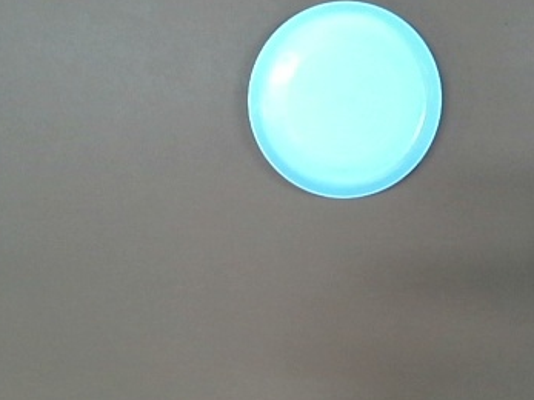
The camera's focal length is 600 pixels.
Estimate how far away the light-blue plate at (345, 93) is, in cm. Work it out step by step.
True size ~ 18.5 cm
Edges: (344, 2), (344, 197)
Size in the image = 197 - 2 = 195 px
Distance from the camera = focal length * true size / size in the image = 600 * 18.5 / 195 = 56.9 cm
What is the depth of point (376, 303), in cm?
63.2
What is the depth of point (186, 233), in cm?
62.5
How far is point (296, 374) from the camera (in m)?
0.653
